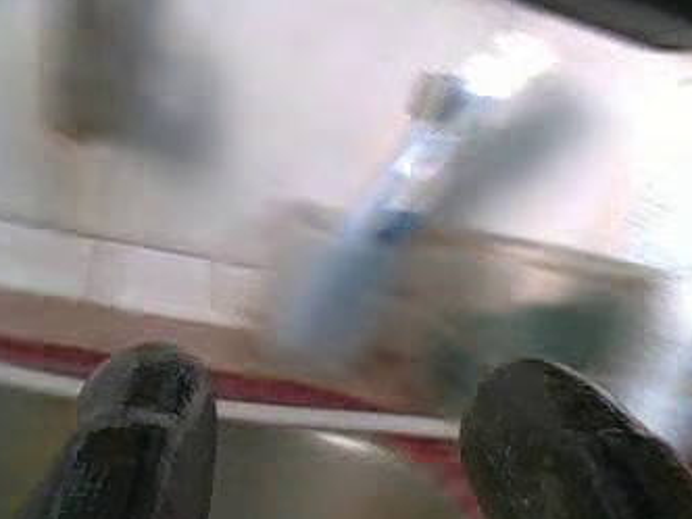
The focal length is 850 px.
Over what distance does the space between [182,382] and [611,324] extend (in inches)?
14.29

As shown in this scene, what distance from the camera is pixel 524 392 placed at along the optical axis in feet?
0.314

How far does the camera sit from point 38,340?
399 millimetres

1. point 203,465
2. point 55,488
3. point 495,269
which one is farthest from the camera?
point 495,269

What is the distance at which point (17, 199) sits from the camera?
1.420ft

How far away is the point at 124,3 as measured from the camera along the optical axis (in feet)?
1.356

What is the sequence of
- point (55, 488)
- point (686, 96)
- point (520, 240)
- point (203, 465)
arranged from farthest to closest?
point (520, 240) > point (686, 96) > point (203, 465) > point (55, 488)

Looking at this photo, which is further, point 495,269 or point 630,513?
point 495,269

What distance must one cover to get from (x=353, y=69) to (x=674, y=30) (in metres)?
0.170

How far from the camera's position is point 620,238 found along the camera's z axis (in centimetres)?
46.7

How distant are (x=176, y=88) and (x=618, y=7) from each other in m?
0.229

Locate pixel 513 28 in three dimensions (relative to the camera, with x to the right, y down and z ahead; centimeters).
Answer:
(8.8, -12.2, 46.5)

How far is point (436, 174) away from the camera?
0.481 meters

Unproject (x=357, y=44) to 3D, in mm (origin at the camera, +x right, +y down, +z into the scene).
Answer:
(5, -111, 448)

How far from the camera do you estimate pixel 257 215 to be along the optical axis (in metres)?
0.466

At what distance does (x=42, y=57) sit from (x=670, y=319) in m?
0.341

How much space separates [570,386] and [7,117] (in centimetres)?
38.9

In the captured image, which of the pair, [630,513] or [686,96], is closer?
[630,513]

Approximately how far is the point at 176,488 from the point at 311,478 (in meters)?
0.351

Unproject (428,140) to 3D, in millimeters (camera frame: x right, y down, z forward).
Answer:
(36, -53, 385)

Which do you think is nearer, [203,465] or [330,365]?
[203,465]

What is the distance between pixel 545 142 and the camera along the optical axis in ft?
1.606

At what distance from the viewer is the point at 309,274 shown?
0.417 metres
